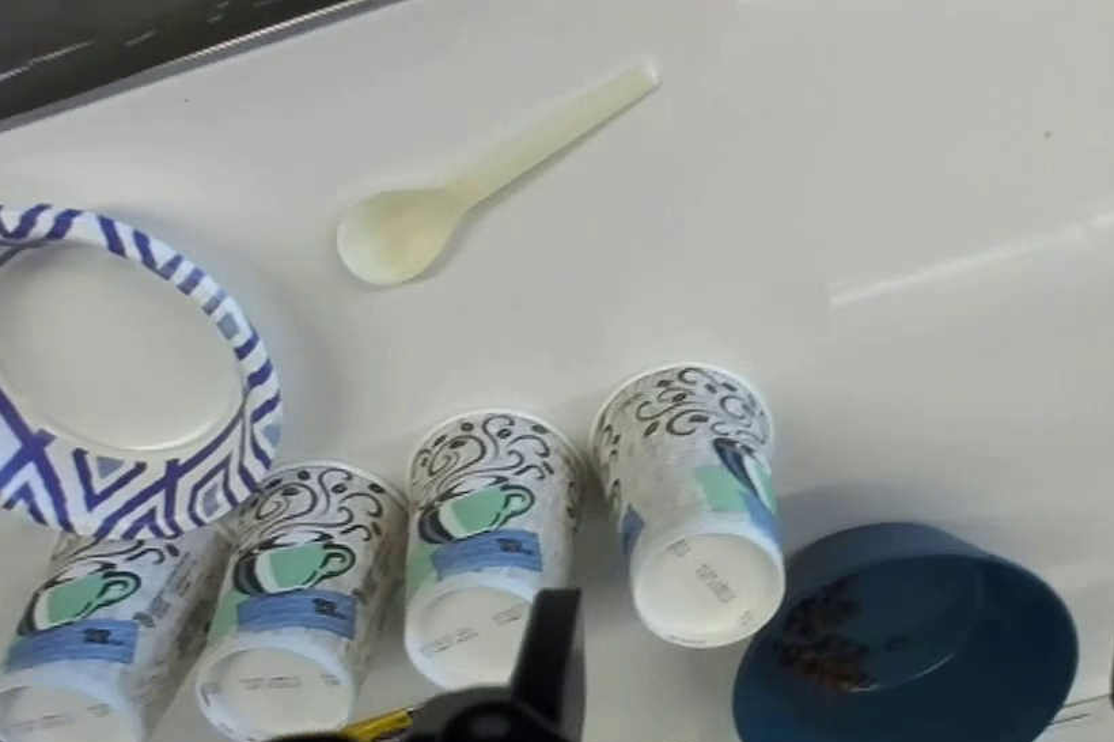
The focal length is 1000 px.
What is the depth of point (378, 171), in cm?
40.1
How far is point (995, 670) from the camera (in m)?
0.557
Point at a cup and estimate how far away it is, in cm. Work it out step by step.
Position in the image: (684, 419)
Opposite edges: (612, 511), (774, 500)
Span in pixels = √((774 - 612)² + (511 - 500)²) = 162 px
Physical span ≈ 6.7 cm
Depth = focal length × physical span / span in pixels = 1000 × 6.7 / 162 = 41.4 cm
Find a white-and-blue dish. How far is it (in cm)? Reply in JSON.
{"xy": [98, 491], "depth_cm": 45.0}
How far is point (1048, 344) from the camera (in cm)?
47.5
